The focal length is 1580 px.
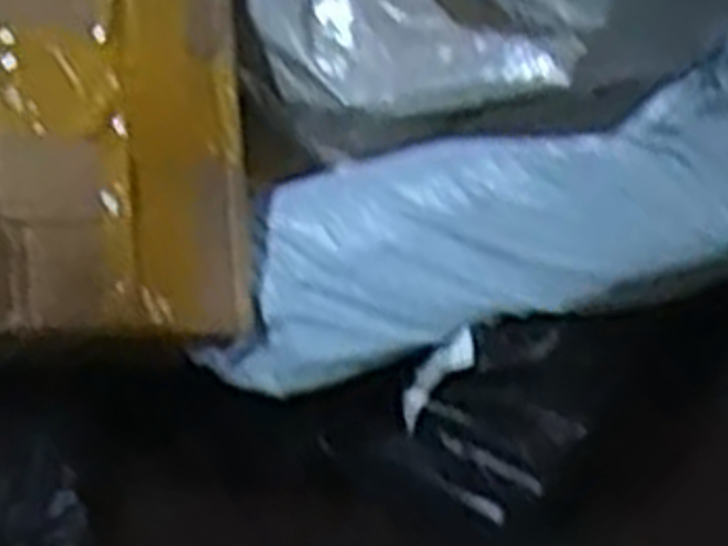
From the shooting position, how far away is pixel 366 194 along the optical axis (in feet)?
2.68

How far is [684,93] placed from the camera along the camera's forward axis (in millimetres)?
754

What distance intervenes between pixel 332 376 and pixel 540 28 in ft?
0.67

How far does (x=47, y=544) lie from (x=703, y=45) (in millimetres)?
429

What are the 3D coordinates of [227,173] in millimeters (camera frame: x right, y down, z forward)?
(-66, -48, 800)

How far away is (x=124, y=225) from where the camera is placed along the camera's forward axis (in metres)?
0.77

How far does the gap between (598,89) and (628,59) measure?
1.9 centimetres

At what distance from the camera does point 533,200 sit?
2.577 ft

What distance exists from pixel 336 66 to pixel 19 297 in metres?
0.20

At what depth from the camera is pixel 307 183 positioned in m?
0.83

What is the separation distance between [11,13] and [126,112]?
0.237ft

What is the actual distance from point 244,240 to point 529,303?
14.4cm

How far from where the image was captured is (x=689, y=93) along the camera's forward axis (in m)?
0.75

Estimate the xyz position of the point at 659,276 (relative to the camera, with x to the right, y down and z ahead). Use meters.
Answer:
(0.148, 0.001, 0.786)

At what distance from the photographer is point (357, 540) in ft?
2.72

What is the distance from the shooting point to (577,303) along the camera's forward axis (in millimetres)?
790

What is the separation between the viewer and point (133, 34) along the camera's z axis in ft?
2.60

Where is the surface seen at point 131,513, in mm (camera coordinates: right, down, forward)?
(-124, 130, 863)
